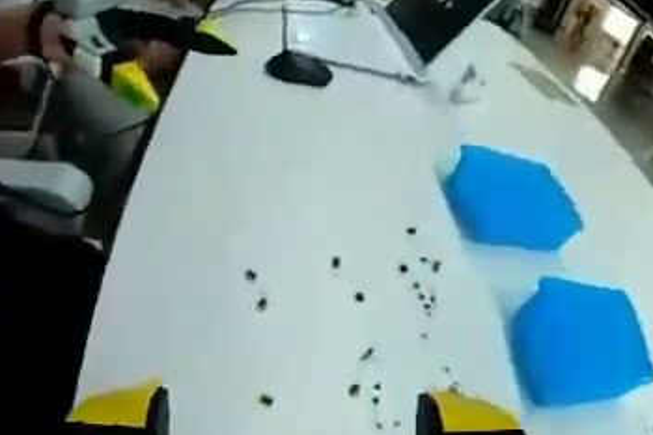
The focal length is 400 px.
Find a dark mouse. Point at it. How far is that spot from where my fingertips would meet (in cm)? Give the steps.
Where the fingertips would meet: pixel (323, 369), depth ≈ 12.8 cm
Dark mouse: pixel (291, 66), depth ≈ 55.3 cm
Forward = object depth - fingertip depth = 55.3 - 12.8 = 42.5 cm
Right of the fingertips ≈ -0.9 cm
Down from the fingertips ≈ -26.3 cm
Total distance = √(forward² + right² + down²) = √(42.5² + (-0.9)² + (-26.3)²) = 50.0 cm
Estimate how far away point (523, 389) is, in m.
0.285
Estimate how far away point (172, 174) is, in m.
0.377
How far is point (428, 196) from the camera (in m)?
0.441
